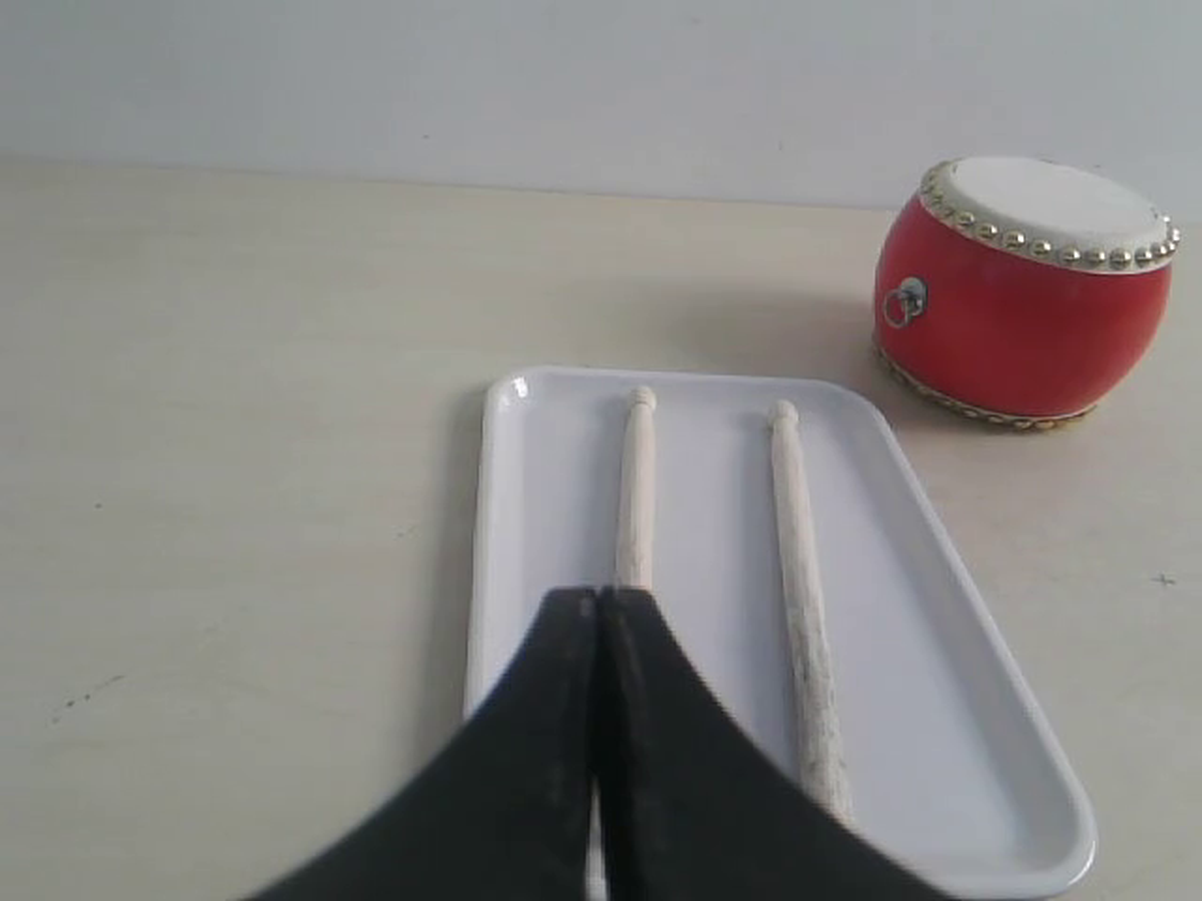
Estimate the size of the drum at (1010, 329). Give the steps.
Real span ≈ 14.2 cm
Edge pixels: (987, 422), (1052, 163)
Span in the image = √((1052 - 987)² + (422 - 163)²) = 267 px
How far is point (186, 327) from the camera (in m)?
0.477
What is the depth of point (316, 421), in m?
0.426
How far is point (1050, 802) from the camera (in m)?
0.301
